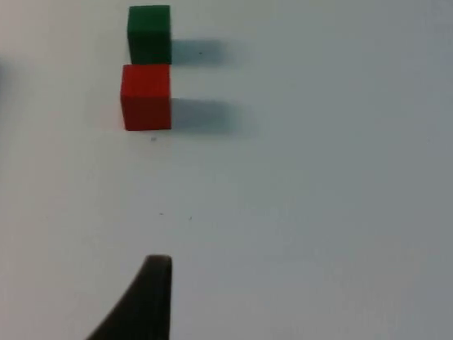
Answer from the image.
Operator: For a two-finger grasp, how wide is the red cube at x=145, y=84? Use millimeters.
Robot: Around 49 millimeters.
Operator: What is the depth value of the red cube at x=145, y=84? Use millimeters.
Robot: Around 503 millimeters.
